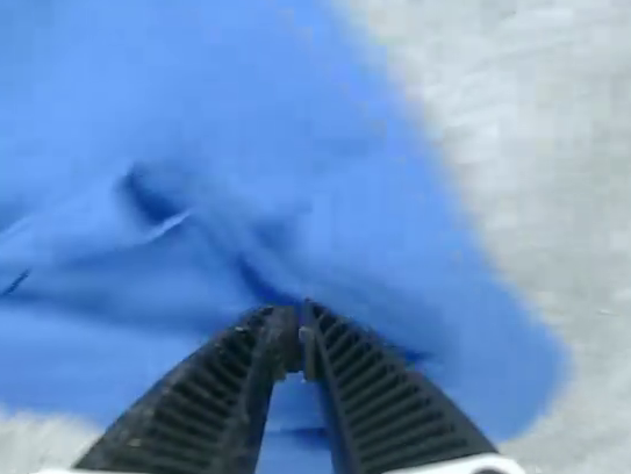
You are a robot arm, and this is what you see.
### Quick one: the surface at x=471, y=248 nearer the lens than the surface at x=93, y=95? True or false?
False

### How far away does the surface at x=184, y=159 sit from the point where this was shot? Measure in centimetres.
Around 14.5 cm

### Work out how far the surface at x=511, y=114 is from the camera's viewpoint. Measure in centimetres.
Around 15.9 cm

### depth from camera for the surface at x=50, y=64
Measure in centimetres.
Around 13.2 cm

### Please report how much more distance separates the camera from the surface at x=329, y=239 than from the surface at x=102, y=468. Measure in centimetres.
Around 8.0 cm

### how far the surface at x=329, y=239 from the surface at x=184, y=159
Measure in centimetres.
Around 4.8 cm

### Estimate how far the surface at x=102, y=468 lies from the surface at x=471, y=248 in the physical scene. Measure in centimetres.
Around 12.6 cm

